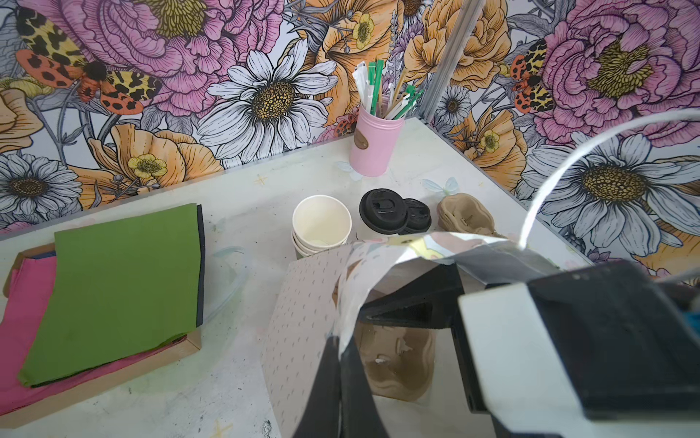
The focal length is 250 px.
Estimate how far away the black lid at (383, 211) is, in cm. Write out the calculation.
Actual span ≈ 8.4 cm
Opposite edges: (359, 211), (407, 211)
Span in the image = 407 - 359 = 48 px
Distance = focal length * actual span / span in the image = 250 * 8.4 / 48 = 43.8 cm
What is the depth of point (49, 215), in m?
0.467
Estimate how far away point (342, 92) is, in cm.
64.7
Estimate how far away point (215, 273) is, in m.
0.437
